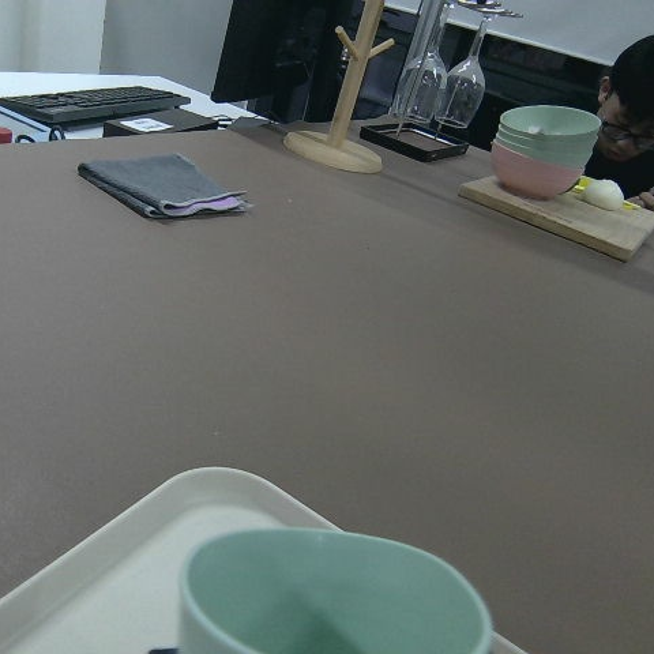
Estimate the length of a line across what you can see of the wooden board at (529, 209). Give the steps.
Actual size ~ 26.0 cm
Opposite edges: (459, 192), (646, 238)
Size in pixels = sqrt((646 - 459)**2 + (238 - 192)**2) = 193 px
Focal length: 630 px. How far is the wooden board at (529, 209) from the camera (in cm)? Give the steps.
Distance = focal length * actual size / size in pixels = 630 * 26.0 / 193 = 84.9 cm
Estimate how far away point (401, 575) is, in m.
0.183
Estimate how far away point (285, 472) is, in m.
0.313
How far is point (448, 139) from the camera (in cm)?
118.8
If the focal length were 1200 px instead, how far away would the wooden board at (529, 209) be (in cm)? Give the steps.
Distance = focal length * actual size / size in pixels = 1200 * 26.0 / 193 = 161.7 cm
